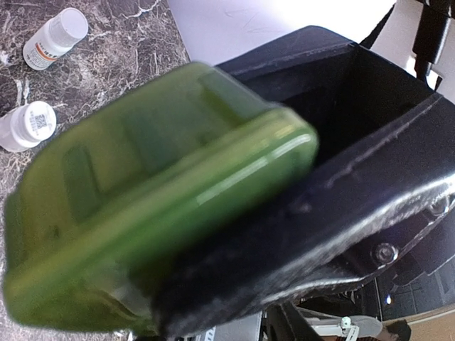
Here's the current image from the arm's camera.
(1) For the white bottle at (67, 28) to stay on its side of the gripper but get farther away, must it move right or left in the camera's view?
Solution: left
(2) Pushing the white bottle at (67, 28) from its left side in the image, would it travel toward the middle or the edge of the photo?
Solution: the middle
